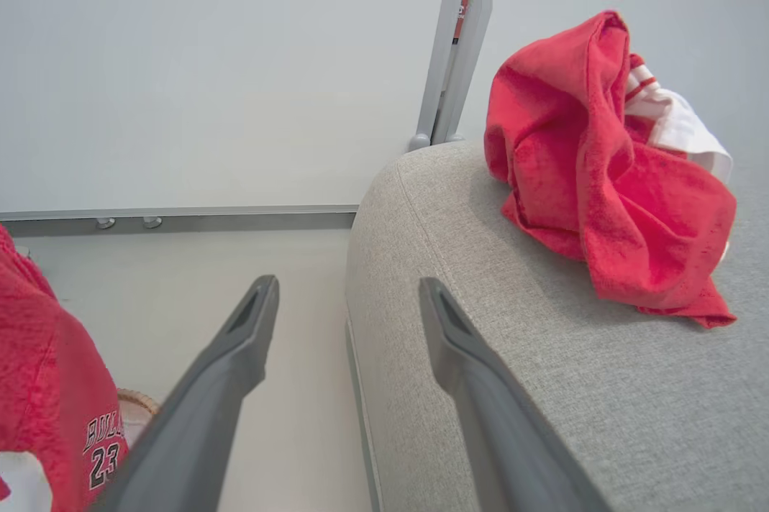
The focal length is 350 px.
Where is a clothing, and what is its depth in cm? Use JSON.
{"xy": [583, 196], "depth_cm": 18.7}
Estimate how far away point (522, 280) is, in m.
0.24
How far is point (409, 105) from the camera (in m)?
0.63
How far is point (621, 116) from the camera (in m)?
0.19
